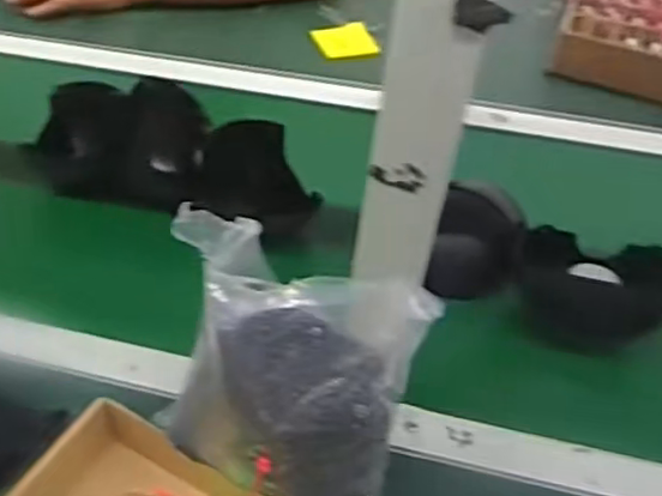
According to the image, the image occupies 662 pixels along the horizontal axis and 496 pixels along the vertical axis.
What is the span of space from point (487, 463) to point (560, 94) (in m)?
0.551

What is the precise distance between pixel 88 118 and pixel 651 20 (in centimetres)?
67.7

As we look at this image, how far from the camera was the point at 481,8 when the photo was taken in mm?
336

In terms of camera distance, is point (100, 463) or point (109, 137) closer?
point (100, 463)

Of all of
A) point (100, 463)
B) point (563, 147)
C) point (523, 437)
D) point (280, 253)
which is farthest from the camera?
point (563, 147)

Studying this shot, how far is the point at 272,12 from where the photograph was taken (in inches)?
40.62

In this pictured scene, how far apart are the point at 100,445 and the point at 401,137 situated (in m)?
0.313

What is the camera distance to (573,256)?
685 millimetres

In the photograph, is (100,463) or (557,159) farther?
(557,159)

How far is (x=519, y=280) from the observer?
677 mm

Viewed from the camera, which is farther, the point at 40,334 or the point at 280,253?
the point at 280,253

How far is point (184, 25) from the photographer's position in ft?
3.375

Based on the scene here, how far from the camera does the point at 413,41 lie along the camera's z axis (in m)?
0.355

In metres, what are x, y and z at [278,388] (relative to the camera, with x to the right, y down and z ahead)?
(-0.032, 0.084, 0.440)

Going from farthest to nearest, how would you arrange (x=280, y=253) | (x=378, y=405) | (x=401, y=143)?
(x=280, y=253) → (x=378, y=405) → (x=401, y=143)

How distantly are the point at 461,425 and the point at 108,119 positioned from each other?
455 mm

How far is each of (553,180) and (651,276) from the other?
318mm

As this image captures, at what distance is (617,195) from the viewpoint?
0.973 meters

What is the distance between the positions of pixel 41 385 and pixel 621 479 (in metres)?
0.446

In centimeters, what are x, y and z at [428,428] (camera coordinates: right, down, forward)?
(7.4, 14.1, 58.8)

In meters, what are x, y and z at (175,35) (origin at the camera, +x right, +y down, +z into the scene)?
(-0.213, -0.286, 1.021)

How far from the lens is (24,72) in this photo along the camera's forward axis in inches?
53.32

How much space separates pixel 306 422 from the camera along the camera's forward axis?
0.441m
